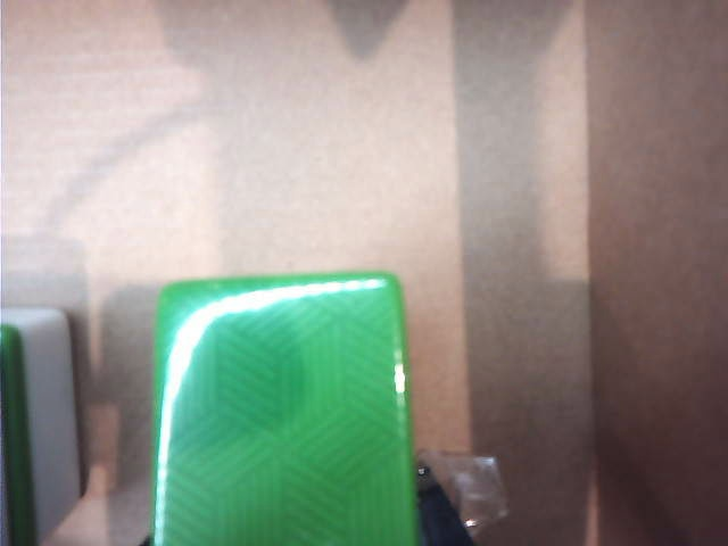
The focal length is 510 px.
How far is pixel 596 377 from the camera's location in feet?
0.368

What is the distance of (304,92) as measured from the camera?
104 mm

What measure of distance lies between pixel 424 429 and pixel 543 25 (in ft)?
0.288

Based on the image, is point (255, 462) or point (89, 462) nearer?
point (255, 462)

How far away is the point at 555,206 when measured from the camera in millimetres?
109

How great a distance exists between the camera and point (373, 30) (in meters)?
0.104

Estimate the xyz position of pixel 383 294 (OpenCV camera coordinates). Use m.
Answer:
(0.001, 0.002, 0.060)

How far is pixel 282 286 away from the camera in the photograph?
0.062m

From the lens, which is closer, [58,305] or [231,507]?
[231,507]

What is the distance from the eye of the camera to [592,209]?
0.109 metres

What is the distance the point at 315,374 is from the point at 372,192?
55 millimetres

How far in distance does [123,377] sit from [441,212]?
2.95 inches

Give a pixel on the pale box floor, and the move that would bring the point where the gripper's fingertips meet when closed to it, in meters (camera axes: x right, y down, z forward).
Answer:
(342, 149), offset (0.003, -0.064, 0.011)

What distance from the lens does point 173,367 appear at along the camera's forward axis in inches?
2.39

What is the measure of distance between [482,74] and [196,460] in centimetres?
8.8

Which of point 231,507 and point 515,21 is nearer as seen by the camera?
point 231,507

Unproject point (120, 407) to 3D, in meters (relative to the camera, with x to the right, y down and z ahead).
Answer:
(-0.053, 0.028, 0.109)

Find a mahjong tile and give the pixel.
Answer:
(286, 411)

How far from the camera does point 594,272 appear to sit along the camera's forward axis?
109mm
